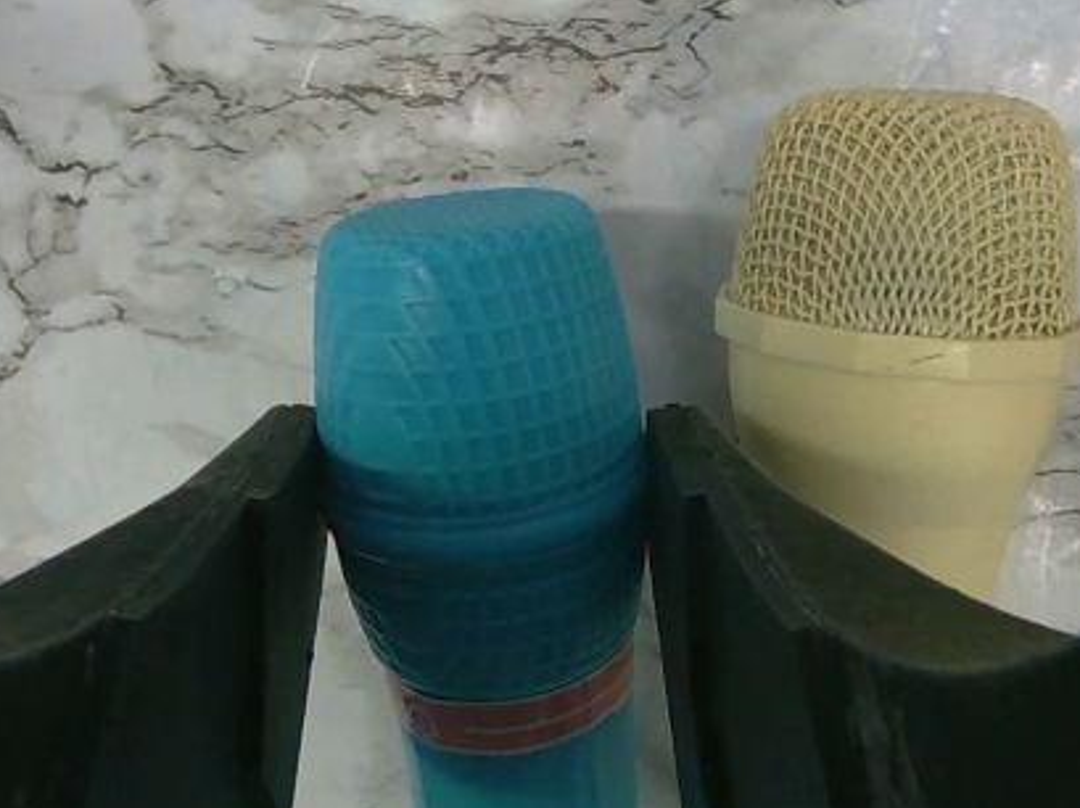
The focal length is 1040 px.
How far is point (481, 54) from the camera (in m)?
0.182
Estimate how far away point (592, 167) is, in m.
0.179
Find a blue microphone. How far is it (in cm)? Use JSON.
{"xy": [479, 392], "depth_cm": 12.3}
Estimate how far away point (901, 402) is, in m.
0.127
